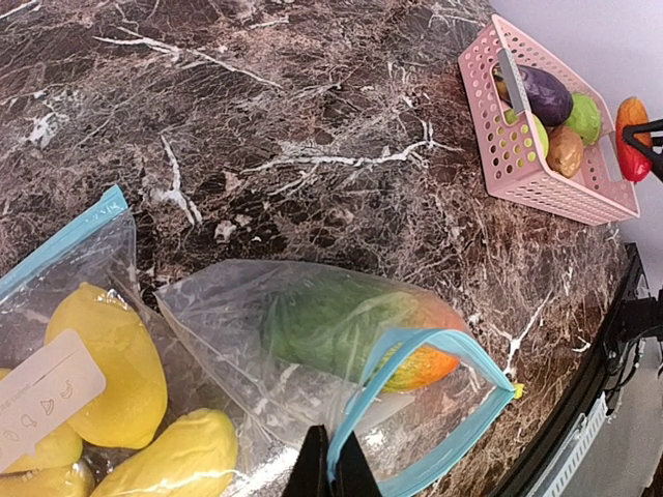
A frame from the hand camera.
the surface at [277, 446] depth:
0.20 m
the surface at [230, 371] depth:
0.19 m
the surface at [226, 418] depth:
0.17 m
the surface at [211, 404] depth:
0.19 m
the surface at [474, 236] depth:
0.32 m
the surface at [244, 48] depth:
0.27 m
